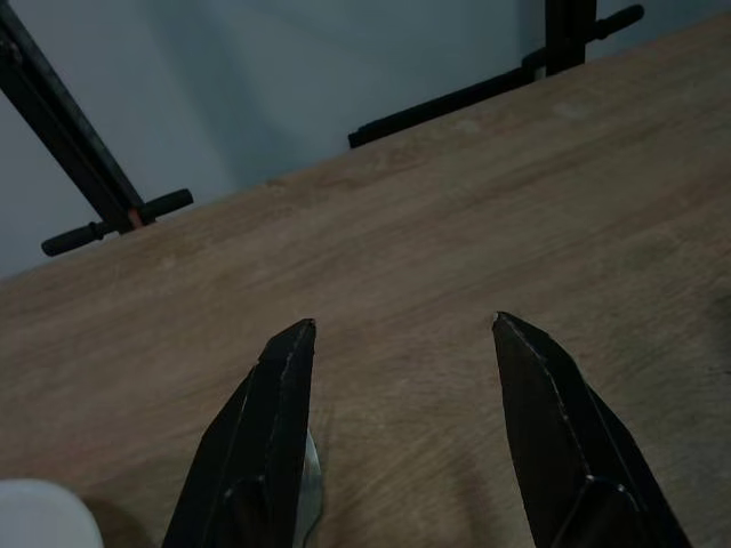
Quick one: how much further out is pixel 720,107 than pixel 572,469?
29.3 centimetres
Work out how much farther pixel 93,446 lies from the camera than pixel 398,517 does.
6.9 centimetres
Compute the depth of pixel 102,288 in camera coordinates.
39.4 centimetres
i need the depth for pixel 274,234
39.1 centimetres
